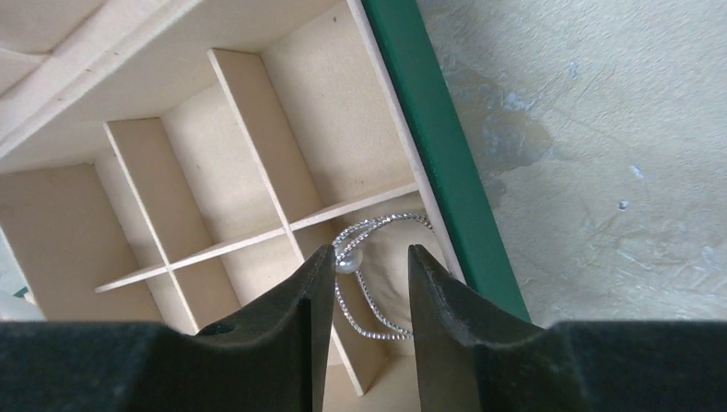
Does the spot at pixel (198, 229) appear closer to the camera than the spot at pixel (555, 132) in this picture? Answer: No
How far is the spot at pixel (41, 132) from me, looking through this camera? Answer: 18.4 cm.
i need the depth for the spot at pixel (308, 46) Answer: I'd say 17.6 cm.
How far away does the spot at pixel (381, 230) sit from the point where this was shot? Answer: Depth: 18.2 cm.
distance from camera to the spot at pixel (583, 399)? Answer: Approximately 3.0 cm.
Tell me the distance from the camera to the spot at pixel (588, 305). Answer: The depth is 16.0 cm.
